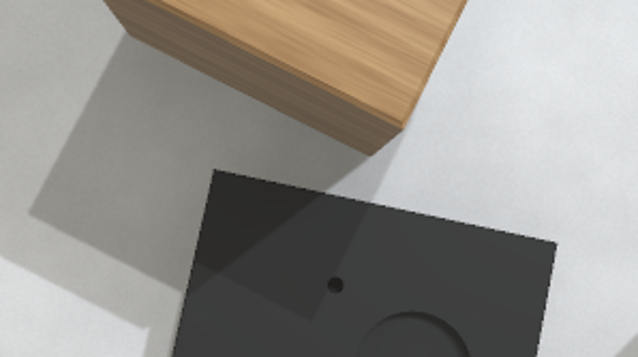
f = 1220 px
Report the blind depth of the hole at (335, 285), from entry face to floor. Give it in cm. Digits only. 0.5
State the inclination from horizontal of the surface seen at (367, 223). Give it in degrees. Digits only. 0
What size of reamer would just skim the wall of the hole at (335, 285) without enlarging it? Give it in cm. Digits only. 0.4
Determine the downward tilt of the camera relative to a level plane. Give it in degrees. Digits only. 87
